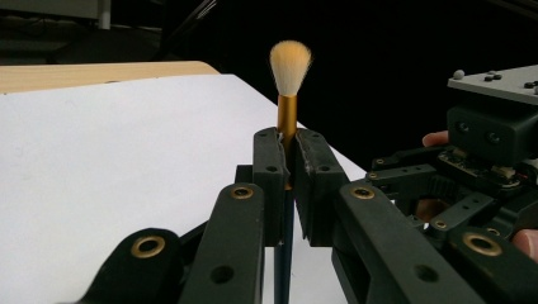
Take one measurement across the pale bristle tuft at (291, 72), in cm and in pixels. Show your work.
Real size ≈ 1.6 cm
Edge pixels: (291, 41), (291, 95)
Apparent size = 95 - 41 = 54 px
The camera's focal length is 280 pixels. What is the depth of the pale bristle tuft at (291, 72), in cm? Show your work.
Depth = focal length · real size / apparent size = 280 · 1.6 / 54 = 8.3 cm
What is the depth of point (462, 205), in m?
0.155
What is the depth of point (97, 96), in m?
0.381
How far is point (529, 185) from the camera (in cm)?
16.6
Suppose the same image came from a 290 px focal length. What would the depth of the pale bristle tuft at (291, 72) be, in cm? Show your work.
Depth = focal length · real size / apparent size = 290 · 1.6 / 54 = 8.6 cm
